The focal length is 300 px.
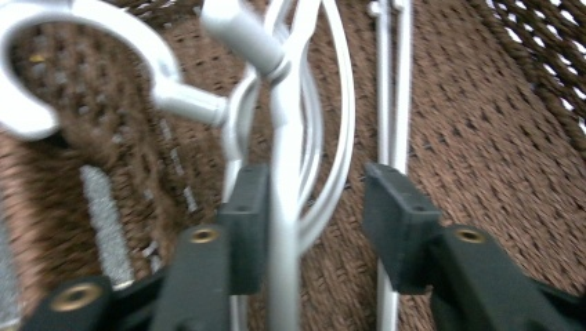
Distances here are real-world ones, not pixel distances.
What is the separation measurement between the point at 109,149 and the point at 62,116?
2.3 centimetres

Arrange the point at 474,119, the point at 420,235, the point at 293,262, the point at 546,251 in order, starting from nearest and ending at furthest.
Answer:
the point at 420,235
the point at 293,262
the point at 546,251
the point at 474,119

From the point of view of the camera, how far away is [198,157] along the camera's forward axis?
0.20 m

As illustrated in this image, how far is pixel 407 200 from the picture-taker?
77 mm

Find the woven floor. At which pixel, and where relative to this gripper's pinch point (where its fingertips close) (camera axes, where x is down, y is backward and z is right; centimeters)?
[484, 138], offset (-2.5, -7.9, 11.4)

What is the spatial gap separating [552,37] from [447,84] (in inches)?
2.41

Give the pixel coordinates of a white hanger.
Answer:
[288,138]

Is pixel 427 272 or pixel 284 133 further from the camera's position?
pixel 284 133

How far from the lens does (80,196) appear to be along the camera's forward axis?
0.10 meters

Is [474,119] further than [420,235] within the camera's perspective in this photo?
Yes

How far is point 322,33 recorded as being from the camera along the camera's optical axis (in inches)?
8.63

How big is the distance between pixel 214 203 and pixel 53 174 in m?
0.10

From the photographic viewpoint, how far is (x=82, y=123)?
0.392 feet

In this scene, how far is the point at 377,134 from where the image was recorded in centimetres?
19.7

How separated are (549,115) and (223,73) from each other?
8.67 inches

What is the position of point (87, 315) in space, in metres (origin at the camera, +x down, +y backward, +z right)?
(0.026, -0.051, -0.035)

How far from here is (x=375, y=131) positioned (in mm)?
198

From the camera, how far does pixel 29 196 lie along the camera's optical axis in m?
0.08

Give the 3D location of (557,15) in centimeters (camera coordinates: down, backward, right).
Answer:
(-8.7, -17.3, 15.4)
